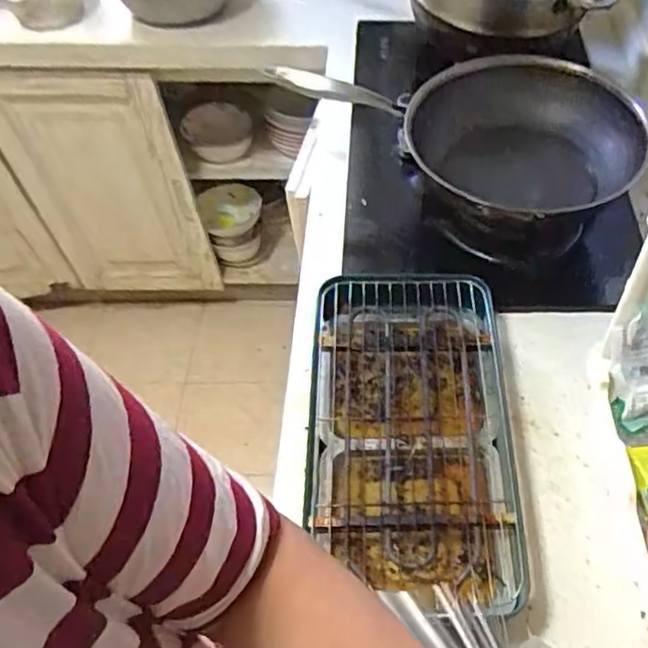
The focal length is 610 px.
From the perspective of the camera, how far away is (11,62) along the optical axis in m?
1.613

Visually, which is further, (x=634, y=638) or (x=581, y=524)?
(x=581, y=524)

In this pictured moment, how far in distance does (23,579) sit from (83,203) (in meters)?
1.679

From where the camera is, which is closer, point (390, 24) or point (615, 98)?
point (615, 98)

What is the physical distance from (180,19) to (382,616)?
1451 mm

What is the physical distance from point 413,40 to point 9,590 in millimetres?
1358

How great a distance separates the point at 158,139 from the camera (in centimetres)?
167.7

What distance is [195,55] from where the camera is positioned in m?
1.464

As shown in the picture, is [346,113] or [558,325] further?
[346,113]

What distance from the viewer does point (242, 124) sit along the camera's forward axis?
74.93 inches

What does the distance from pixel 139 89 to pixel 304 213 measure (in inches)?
23.43

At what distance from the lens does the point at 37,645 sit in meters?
0.241

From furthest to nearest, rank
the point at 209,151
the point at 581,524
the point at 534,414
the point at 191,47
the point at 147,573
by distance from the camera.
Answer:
the point at 209,151 → the point at 191,47 → the point at 534,414 → the point at 581,524 → the point at 147,573

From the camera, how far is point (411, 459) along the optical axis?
2.222ft

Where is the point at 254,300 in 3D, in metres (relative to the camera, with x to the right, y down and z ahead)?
(-0.202, -0.050, 2.059)

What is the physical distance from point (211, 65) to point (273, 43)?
0.486ft

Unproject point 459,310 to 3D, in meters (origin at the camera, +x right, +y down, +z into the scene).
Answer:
(0.184, -0.011, 0.802)

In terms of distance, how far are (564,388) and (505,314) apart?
153 mm

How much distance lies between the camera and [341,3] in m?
1.528

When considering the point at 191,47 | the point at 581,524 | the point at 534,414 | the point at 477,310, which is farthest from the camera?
the point at 191,47

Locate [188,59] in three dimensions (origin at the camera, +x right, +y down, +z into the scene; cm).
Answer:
(-26.3, -52.7, 147.3)

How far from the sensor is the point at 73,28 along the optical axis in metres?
1.552

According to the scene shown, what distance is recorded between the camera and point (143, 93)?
5.212 feet
